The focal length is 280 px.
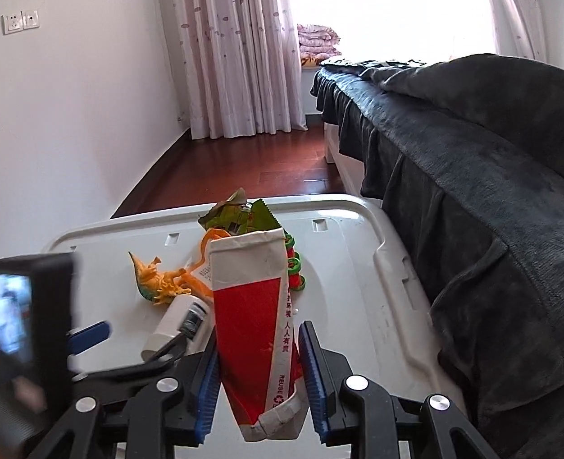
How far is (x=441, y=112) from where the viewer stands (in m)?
0.368

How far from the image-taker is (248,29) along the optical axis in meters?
1.428

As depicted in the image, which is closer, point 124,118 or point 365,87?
point 365,87

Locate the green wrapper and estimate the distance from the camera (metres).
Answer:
[238,218], 0.358 metres

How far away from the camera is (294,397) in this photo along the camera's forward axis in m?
0.084

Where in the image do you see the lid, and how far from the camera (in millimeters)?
(351, 277), 319 millimeters

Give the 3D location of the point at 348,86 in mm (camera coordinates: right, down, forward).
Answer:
(191, -407, 692)

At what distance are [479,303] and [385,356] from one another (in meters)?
0.104

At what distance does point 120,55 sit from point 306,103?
1.294 metres

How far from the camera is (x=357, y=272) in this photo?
32.5cm

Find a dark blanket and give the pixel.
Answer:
(509, 223)

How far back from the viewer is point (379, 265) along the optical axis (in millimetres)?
325

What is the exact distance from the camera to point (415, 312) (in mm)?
263

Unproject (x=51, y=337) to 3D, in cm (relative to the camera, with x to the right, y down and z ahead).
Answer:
(-10.8, 4.7, 8.8)

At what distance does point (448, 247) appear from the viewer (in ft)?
0.831

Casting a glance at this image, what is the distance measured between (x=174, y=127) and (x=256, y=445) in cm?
189.2

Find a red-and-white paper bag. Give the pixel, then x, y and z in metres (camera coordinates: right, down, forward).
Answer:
(256, 313), at (-0.008, 0.028, 0.089)

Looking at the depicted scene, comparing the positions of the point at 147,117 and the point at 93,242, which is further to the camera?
the point at 147,117

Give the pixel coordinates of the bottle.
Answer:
[175,322]

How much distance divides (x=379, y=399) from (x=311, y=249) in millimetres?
303

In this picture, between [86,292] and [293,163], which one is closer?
[86,292]

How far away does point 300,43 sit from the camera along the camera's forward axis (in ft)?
5.452
